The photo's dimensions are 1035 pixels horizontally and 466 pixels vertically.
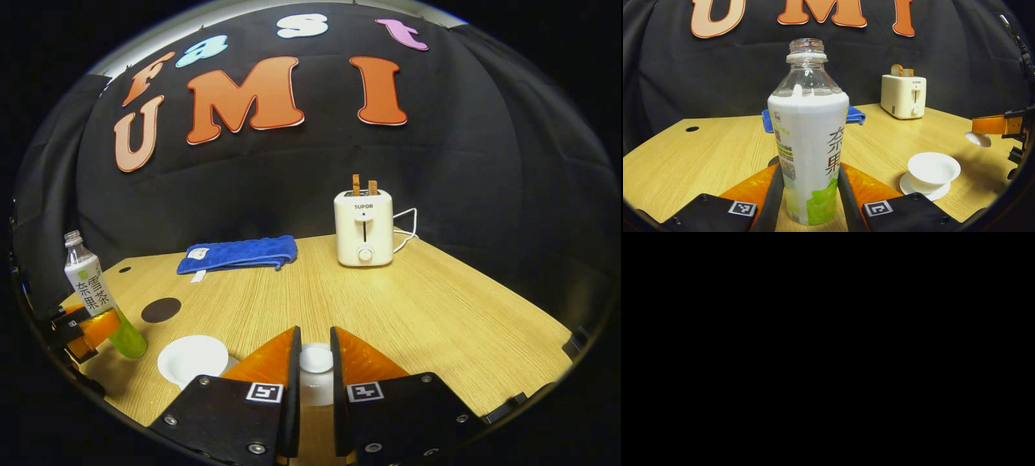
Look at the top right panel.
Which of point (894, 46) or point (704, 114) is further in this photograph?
point (894, 46)

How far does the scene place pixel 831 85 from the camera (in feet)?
0.324

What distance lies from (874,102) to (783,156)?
24.00 inches

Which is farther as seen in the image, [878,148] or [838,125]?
[878,148]

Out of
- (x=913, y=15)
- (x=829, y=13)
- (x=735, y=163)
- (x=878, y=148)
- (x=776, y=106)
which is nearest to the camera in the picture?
(x=776, y=106)

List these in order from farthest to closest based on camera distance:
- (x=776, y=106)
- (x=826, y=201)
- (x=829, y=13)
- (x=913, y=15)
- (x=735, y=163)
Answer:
(x=913, y=15), (x=829, y=13), (x=735, y=163), (x=826, y=201), (x=776, y=106)

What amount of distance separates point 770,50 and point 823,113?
19.26 inches

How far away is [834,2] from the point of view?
0.425 m

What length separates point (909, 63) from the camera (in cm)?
62.2

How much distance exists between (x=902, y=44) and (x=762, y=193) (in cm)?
75.1

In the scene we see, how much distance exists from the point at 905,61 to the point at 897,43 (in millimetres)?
104

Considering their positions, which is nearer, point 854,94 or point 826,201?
point 826,201

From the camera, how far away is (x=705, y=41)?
1.193ft

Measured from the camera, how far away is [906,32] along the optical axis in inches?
21.60

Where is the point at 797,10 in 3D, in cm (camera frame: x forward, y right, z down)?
(41.1, -10.1, -42.4)

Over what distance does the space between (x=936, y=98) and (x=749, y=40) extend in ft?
3.353

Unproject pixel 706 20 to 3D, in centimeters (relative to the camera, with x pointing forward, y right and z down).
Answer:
(32.5, -46.2, -40.5)

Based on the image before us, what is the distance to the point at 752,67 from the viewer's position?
465 millimetres

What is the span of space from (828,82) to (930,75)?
0.853m

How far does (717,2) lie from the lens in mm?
305

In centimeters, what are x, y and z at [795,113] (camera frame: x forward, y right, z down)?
(8.7, -1.9, -0.2)

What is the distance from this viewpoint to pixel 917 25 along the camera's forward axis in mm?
548

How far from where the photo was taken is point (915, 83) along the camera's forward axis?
45.0 centimetres
